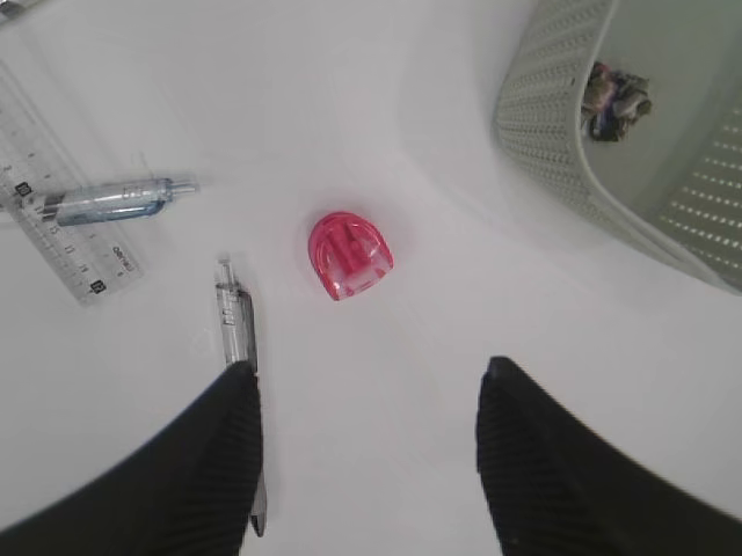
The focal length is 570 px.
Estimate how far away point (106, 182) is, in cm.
25.7
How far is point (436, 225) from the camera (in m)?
0.303
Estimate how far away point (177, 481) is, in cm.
7.5
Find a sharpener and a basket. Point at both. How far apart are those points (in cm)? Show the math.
Sharpener: at (349, 254), depth ≈ 27.7 cm
Basket: at (546, 129), depth ≈ 22.9 cm
Gap across the image ≈ 9.5 cm
Depth gap = 27.7 - 22.9 = 4.8 cm
Distance = sqrt(gap across the image^2 + depth gap^2) = sqrt(9.5^2 + 4.8^2) = 10.6 cm
